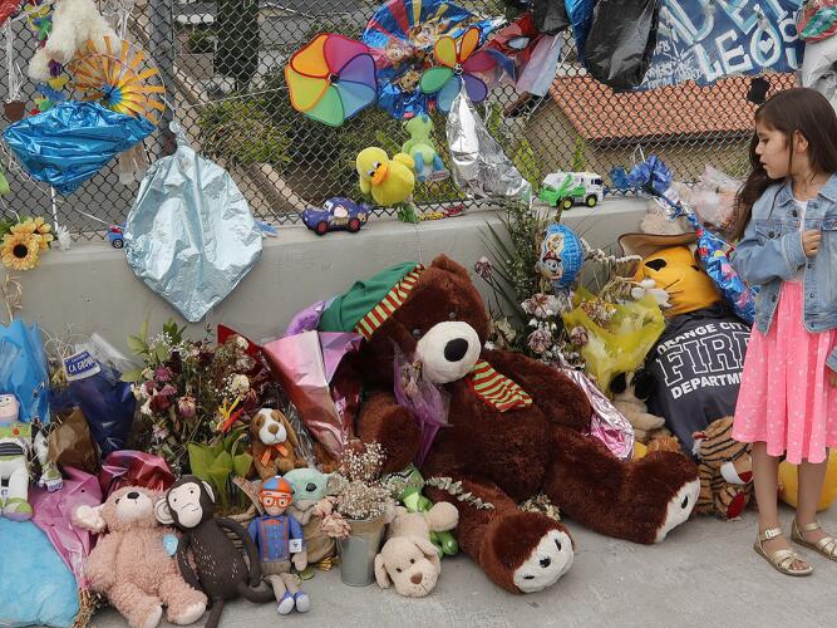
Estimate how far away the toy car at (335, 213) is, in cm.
435.9
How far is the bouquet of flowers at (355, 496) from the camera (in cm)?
347.7
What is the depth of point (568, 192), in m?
4.773
